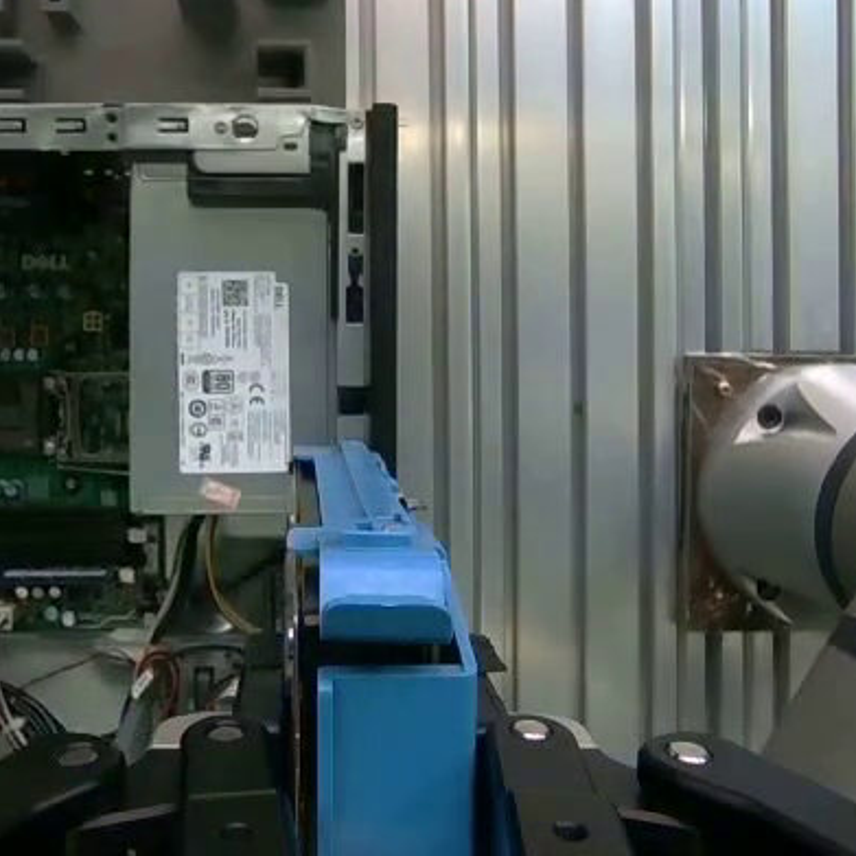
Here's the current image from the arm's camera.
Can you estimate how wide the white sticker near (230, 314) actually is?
Something like 0.042 meters.

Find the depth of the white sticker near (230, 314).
About 0.336 meters from the camera.

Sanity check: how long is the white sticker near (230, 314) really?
Looks like 0.077 meters.

